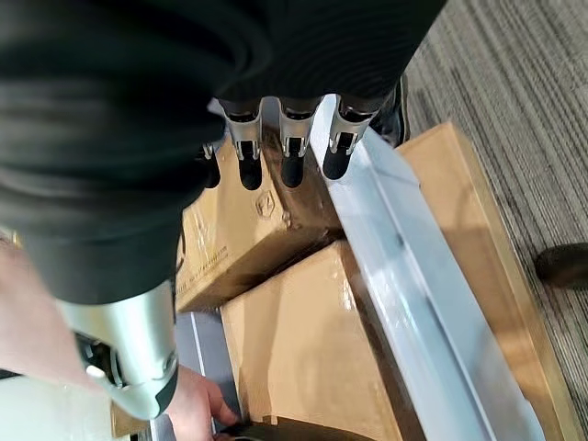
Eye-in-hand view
[request] How far is the spot at pixel x=539, y=231 away from the spot at pixel x=502, y=183, in meters? Just the number.
[reply] 0.107
[request] Guess how far the spot at pixel x=255, y=73 is from the lens. Measure in meters. Just the number.
[reply] 0.067
[request] Need depth of the spot at pixel x=502, y=183 from the camera. Measure in meters. Just the number.
[reply] 0.549
[request] Can you see whether the spot at pixel x=310, y=412 or the spot at pixel x=492, y=95 is farther from the camera?
[reply] spot at pixel x=492, y=95
